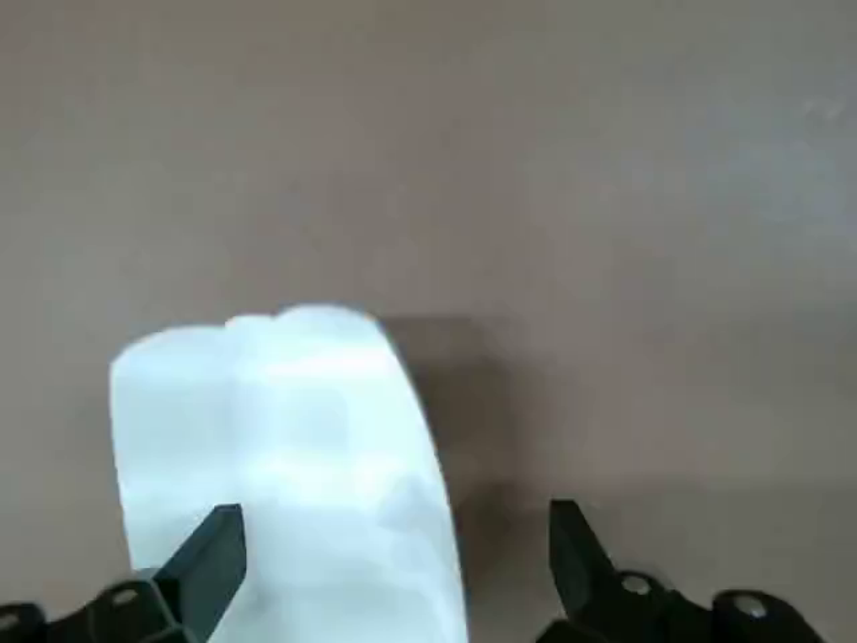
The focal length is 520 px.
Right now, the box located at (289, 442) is 0.04m from the gripper tips.
